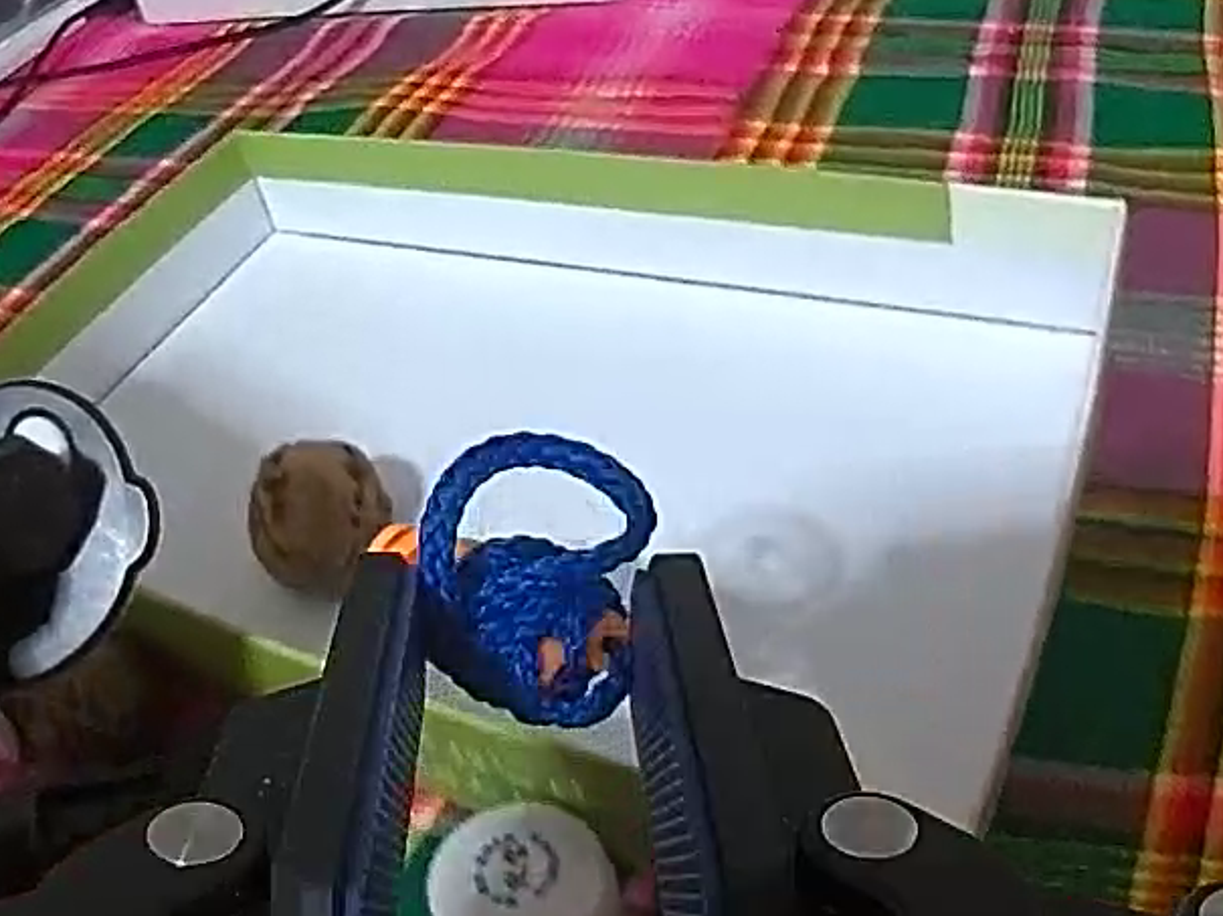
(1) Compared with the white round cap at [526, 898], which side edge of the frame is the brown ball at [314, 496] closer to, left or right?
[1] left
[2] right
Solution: [1] left
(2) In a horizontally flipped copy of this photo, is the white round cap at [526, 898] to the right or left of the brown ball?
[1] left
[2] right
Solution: [1] left
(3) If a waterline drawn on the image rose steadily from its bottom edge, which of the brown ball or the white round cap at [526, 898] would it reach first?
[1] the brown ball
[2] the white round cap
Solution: [2] the white round cap
